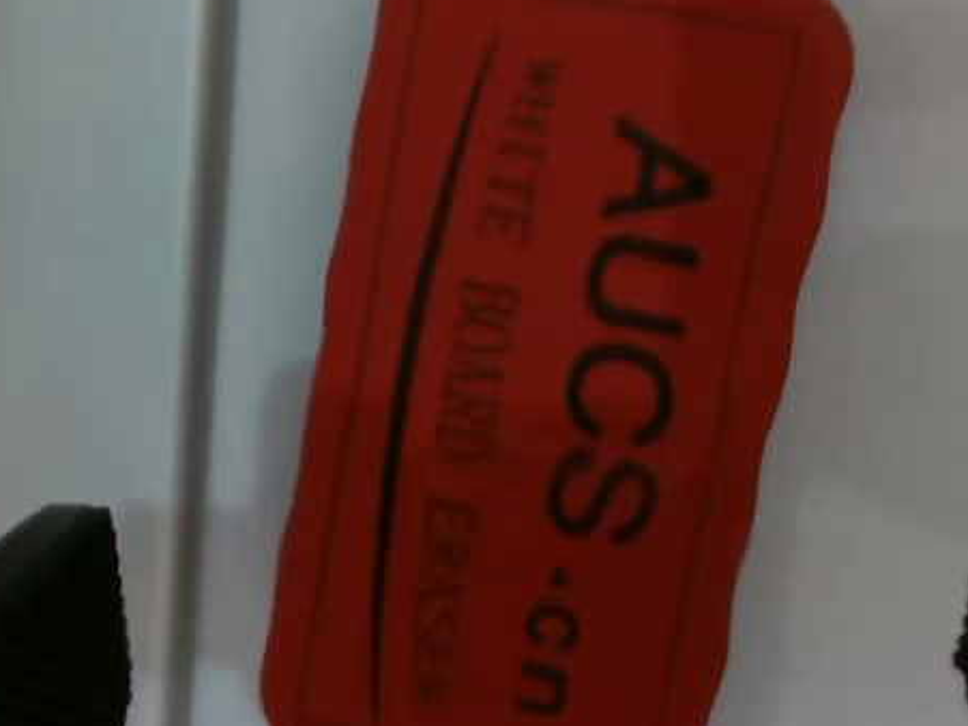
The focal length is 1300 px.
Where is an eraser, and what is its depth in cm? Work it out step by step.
Pixel: (563, 355)
Endpoints: (325, 317), (778, 402)
Apparent span = sqrt((778 - 325)**2 + (402 - 317)**2) = 461 px
True span ~ 5.2 cm
Distance from the camera = focal length * true span / apparent span = 1300 * 5.2 / 461 = 14.7 cm
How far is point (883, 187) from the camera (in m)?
0.15
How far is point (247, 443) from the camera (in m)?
0.17
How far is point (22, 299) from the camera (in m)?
0.17
